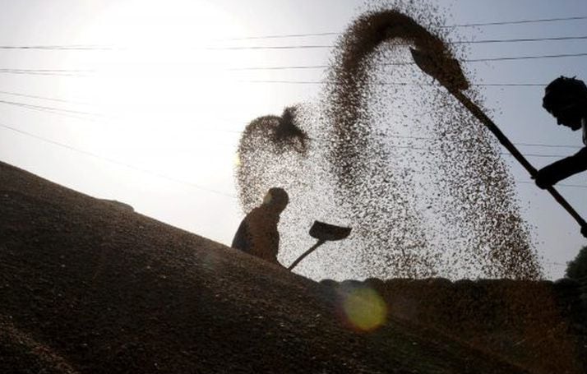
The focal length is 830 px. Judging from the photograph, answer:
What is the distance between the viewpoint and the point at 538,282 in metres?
12.2

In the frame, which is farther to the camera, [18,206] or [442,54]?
[442,54]

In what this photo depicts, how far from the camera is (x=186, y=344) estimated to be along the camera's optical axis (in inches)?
194

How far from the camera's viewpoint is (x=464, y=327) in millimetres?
12378

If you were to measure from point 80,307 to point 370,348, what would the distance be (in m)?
1.92

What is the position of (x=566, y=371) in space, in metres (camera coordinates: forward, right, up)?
(10.27, 3.40, -2.30)

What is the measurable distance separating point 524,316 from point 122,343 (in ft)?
31.5

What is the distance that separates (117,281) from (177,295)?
0.42 metres

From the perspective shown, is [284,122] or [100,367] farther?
[284,122]

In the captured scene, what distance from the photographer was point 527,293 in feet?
40.5

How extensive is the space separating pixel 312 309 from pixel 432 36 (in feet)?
15.1

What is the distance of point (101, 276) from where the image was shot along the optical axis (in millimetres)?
5678

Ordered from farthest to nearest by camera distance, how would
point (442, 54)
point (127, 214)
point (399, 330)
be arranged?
point (442, 54), point (127, 214), point (399, 330)

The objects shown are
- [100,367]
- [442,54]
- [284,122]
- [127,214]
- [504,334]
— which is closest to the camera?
[100,367]

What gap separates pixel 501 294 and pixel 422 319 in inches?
57.6

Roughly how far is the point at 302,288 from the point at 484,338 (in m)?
5.42

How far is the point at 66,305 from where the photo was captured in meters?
5.09

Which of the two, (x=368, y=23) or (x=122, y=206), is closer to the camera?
(x=122, y=206)

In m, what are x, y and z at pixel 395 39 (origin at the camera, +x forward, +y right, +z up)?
(10.10, 1.24, 1.80)

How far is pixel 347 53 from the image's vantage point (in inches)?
407

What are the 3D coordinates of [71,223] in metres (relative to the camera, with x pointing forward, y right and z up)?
(6.60, -1.77, -0.29)

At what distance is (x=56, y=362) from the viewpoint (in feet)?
14.0

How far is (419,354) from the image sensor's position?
5.86 metres
